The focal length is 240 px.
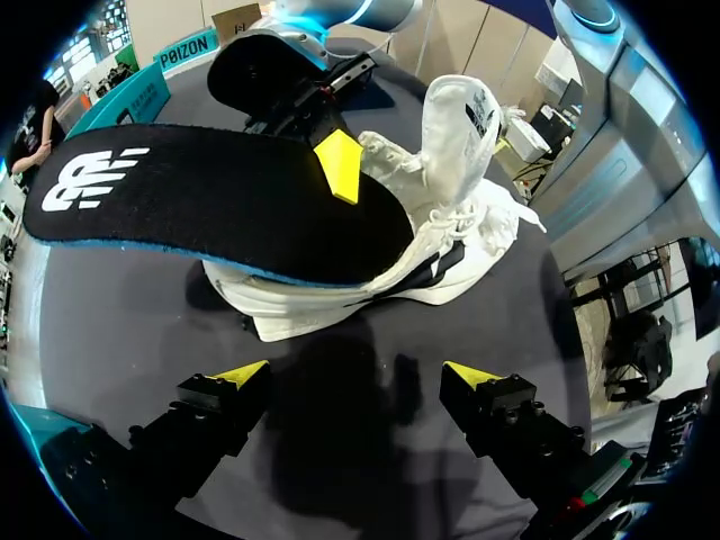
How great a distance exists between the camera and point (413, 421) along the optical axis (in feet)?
0.564

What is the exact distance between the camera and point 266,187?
91 millimetres

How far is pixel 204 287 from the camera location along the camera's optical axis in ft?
0.641

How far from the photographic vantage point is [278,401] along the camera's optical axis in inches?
6.63

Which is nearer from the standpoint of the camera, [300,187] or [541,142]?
[300,187]

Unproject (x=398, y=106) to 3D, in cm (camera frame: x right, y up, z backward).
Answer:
(7.1, 29.6, -33.7)

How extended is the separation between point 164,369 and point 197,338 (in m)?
0.055

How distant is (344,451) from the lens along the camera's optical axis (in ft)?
0.516

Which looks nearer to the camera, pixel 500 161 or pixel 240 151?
pixel 240 151

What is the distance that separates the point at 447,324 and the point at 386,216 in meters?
0.123

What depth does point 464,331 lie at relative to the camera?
20.5cm

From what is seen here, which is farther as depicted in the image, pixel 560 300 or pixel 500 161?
pixel 500 161

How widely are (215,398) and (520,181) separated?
1238 millimetres

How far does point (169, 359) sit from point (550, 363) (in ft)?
1.349

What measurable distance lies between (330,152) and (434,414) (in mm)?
214

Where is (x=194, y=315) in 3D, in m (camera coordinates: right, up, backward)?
(-0.155, -0.038, -0.185)

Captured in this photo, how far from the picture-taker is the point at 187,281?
195mm

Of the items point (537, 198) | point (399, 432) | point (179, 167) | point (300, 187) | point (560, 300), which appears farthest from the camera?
point (537, 198)

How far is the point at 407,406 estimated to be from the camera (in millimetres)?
176

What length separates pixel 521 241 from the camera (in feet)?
0.831

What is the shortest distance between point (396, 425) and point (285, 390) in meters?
0.097

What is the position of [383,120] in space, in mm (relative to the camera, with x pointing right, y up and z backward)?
(39, 239, -312)

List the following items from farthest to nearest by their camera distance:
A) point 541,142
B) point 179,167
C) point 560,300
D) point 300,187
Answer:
point 541,142 → point 560,300 → point 300,187 → point 179,167
